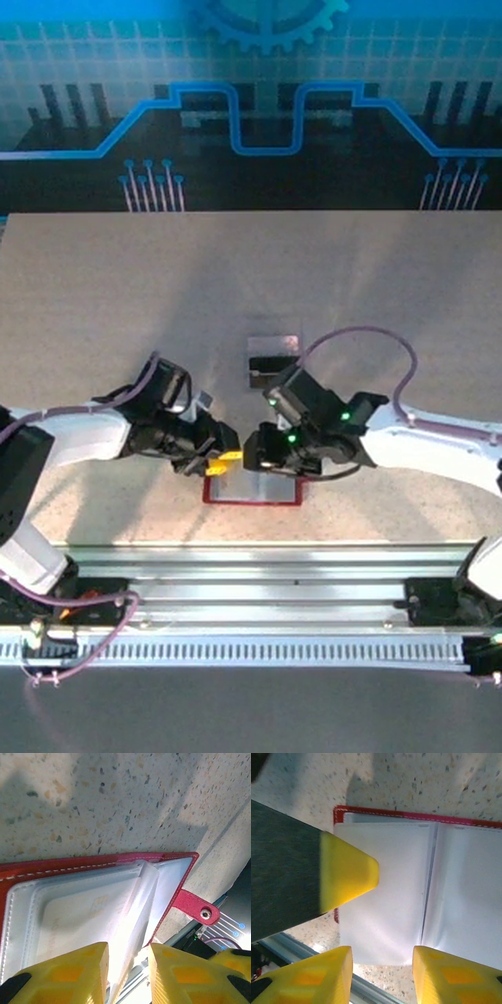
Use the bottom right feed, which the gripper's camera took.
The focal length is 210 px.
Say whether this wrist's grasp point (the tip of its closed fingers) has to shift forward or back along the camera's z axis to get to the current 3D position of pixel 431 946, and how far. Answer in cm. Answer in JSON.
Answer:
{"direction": "forward", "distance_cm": 4.4}

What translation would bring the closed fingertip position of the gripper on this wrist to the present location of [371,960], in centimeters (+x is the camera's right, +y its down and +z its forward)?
(-0.7, 3.3, 7.8)

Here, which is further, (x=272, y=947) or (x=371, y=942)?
(x=272, y=947)

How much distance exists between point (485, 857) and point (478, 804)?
0.029 metres

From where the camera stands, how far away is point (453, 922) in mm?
123

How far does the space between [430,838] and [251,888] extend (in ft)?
0.313

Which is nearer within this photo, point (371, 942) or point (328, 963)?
point (328, 963)

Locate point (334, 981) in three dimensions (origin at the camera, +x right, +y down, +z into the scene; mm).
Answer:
(-13, 32, 63)

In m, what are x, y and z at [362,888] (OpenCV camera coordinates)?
(-0.007, 0.005, 0.100)

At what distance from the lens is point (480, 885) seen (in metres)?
0.110

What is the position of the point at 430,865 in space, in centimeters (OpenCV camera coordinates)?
(3.3, -0.8, 12.5)

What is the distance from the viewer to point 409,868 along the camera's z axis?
0.132m

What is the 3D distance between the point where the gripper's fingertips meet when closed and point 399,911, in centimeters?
5.6

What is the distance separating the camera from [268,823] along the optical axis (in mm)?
80

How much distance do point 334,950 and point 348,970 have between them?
10 millimetres

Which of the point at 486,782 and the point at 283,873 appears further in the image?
the point at 486,782

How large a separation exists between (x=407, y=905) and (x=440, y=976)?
79mm

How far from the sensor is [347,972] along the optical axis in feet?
0.265

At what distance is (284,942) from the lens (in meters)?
0.281

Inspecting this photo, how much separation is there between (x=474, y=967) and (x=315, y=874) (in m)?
0.068

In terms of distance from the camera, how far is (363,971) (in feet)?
0.659

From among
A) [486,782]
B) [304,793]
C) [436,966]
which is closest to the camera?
[436,966]

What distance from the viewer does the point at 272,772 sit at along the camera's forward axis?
0.647 feet

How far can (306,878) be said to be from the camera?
0.084 m

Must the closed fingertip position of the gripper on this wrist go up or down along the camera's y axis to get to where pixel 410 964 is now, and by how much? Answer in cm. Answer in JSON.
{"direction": "down", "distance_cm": 3.4}

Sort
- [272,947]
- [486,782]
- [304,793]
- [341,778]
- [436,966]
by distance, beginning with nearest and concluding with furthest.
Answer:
1. [436,966]
2. [486,782]
3. [341,778]
4. [304,793]
5. [272,947]

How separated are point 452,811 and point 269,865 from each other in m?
0.099
